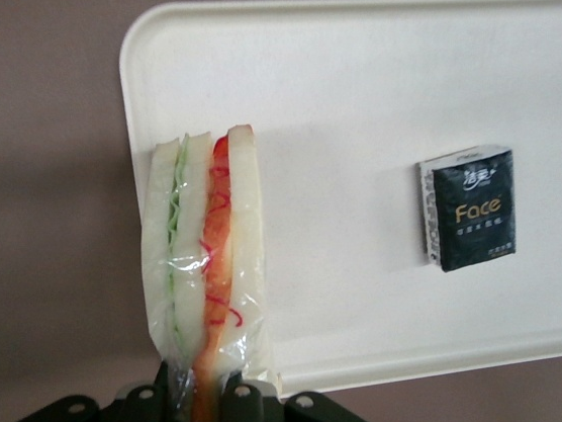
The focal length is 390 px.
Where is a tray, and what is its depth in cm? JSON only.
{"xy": [358, 90], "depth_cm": 24.8}
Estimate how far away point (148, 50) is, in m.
0.225
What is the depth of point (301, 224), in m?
0.268
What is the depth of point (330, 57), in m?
0.241
